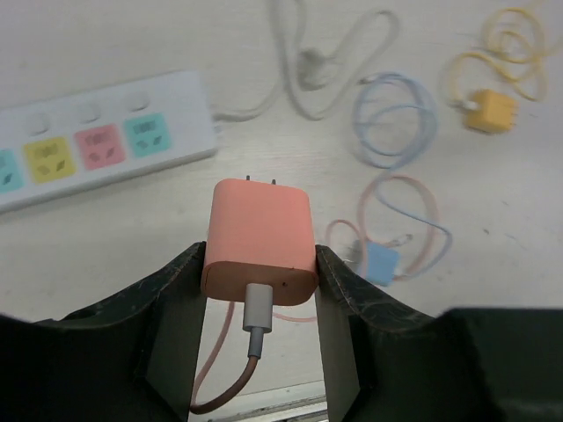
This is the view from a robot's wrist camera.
Along the optical axis, point 355,208 is offset behind the power strip located at 106,149 by 9.1 cm.
Along the optical axis, point 468,229 is offset behind point 223,385 by 6.4 cm.
Along the optical axis, point 274,379 is offset behind point 16,197 by 9.2 cm.
